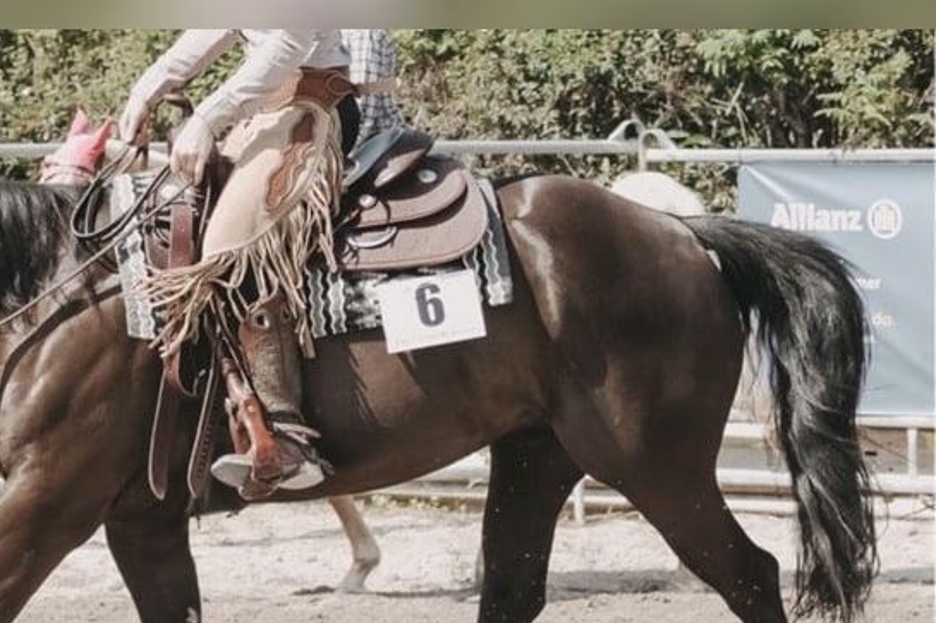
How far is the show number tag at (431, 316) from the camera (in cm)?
1040.6
